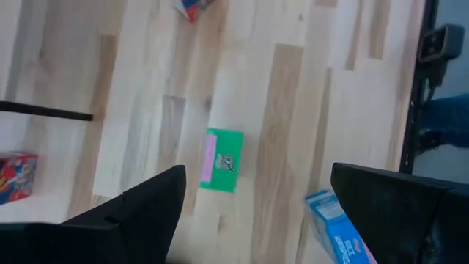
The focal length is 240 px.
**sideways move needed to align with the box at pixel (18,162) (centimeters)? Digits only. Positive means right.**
-34.9

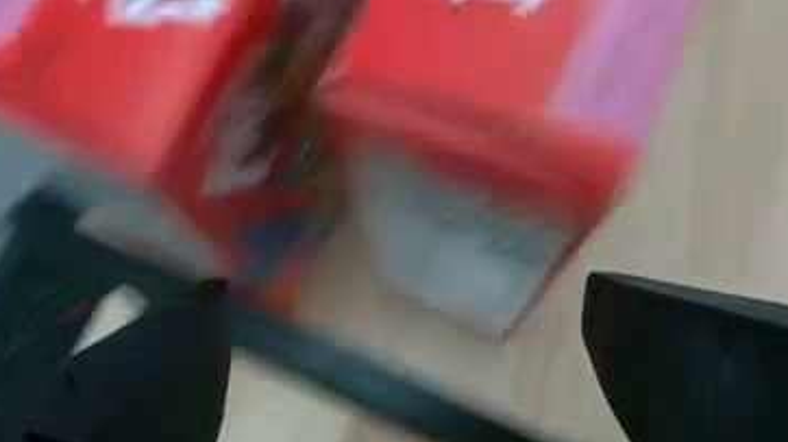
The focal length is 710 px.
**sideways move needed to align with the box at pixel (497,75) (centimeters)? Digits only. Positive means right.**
1.1

